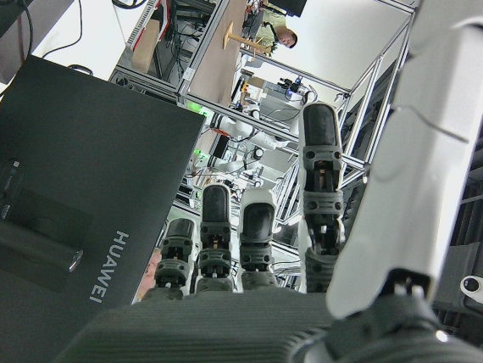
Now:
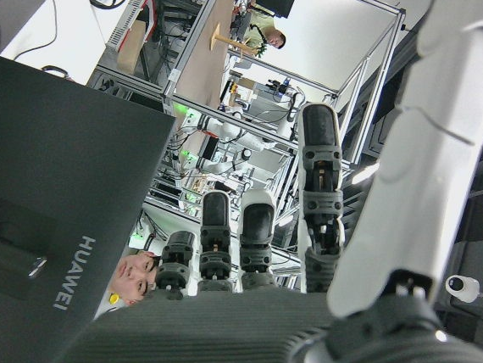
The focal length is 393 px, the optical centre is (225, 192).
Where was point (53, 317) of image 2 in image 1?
[89, 309]
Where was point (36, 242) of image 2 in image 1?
[70, 237]
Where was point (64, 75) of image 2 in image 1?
[89, 73]
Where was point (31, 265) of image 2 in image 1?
[71, 258]
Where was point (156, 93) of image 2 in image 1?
[170, 92]
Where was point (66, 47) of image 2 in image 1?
[90, 46]
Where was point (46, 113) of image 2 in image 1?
[79, 110]
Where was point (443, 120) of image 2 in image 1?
moved
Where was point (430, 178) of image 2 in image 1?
moved
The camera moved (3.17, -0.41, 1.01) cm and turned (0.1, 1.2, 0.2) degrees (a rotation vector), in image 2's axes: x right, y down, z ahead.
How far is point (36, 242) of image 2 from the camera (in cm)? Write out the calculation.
Match in image 1: (70, 237)
Lens distortion: small
Without the rotation = (70, 237) rotated by (-0.1, -1.2, -0.2) degrees = (61, 239)
Disparity in x = 61 - 36 = 25 px
Pixels from centre = 61 - 225 = -164 px
Depth = (focal length * move right - pixels from centre * move ahead) / disparity = (393 * 3.17 - (-164) * 1.01) / 25 = (1245.81 - (-165.64)) / 25 = 1411.45 / 25 = 56.5 cm
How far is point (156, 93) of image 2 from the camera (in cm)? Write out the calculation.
Match in image 1: (170, 92)
Lens distortion: small
Without the rotation = (170, 92) rotated by (-0.1, -1.2, -0.2) degrees = (161, 93)
Disparity in x = 161 - 156 = 5 px, too small to triangulate
Depth by eye ≈ 237.0 cm
